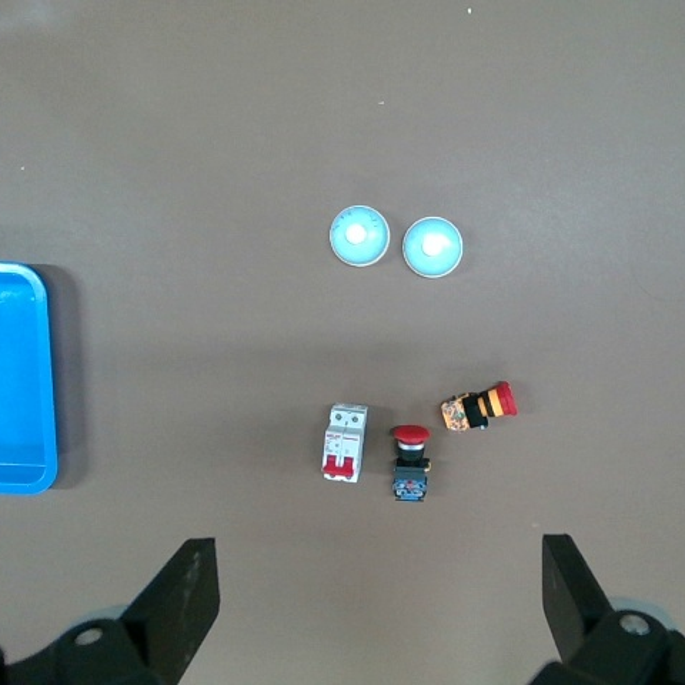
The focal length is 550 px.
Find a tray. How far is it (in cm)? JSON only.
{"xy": [4, 384], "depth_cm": 63.8}
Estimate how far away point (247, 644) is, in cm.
67.0
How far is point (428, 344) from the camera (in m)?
0.61
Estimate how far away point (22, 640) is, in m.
0.69
